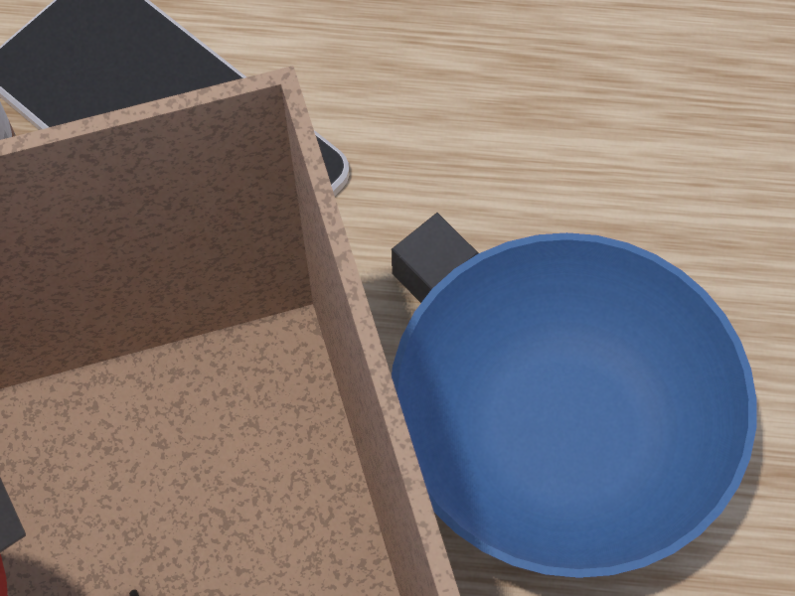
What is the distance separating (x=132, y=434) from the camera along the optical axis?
2.014ft

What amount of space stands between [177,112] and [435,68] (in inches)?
8.82

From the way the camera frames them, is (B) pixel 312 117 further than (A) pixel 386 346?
Yes

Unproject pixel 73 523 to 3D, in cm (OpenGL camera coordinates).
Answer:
(-12.3, -8.6, -59.9)

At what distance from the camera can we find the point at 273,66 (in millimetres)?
685

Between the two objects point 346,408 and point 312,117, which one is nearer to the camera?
point 346,408

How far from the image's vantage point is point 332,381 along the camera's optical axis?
2.041 ft

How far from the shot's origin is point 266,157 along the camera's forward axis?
1.708ft

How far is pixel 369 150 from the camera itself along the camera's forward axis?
0.668 metres

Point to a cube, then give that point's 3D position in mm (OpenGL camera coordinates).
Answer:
(429, 255), at (13, 17, -620)

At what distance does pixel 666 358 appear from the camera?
2.016ft

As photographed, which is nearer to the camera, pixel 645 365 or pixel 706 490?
pixel 706 490

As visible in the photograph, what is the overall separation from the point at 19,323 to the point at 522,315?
19.3 cm

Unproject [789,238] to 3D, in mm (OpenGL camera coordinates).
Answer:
(161, 24, -649)

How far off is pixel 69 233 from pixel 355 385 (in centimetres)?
10.9

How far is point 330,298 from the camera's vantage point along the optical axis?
0.525m

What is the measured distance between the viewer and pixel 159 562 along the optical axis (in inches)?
23.34

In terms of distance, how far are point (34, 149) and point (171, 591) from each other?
0.193 meters
